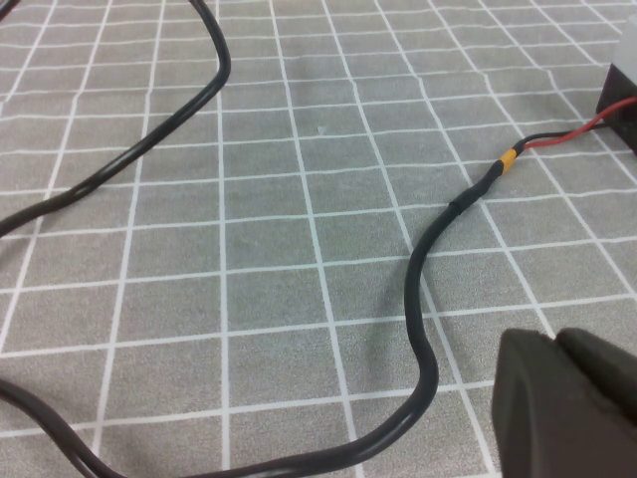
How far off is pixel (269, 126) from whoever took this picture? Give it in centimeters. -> 39.7 cm
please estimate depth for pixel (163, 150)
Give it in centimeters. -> 38.0 cm
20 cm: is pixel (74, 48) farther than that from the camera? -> yes
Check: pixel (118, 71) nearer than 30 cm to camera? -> no
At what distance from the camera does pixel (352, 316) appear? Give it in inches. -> 11.0 in
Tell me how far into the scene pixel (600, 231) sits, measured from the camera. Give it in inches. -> 12.3 in
